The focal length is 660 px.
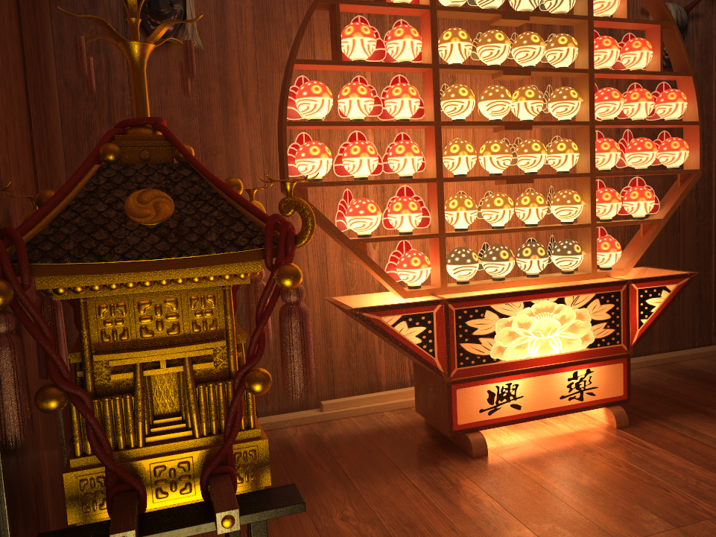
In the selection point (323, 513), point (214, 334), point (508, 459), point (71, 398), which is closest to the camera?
point (71, 398)

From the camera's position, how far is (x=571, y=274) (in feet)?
9.29

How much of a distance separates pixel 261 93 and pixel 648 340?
101 inches

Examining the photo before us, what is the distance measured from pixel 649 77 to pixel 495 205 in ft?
3.26

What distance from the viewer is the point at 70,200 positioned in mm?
1272

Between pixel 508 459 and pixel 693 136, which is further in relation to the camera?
pixel 693 136

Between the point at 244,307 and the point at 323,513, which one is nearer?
the point at 323,513

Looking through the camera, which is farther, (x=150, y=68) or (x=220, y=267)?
(x=150, y=68)

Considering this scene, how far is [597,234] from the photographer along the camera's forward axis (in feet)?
9.79

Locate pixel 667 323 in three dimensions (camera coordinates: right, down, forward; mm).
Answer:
(1824, 326, 3768)

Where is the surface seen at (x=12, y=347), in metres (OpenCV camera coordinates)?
(-0.58, 0.13, 1.15)

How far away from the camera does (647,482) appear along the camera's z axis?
220 centimetres

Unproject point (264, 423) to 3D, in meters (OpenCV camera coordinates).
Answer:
(-0.42, 0.69, 2.99)

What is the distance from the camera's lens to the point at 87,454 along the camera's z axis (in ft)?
4.26

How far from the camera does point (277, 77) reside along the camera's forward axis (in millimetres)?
2999

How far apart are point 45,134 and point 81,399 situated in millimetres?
1387

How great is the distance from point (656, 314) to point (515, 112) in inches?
42.6

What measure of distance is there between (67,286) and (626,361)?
7.61 ft

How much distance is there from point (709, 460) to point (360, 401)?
1510mm

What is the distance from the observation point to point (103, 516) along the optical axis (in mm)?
1299

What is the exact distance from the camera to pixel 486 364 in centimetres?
258

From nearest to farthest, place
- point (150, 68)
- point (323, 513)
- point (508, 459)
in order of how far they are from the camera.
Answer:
point (323, 513)
point (508, 459)
point (150, 68)

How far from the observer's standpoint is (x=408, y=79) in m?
3.18
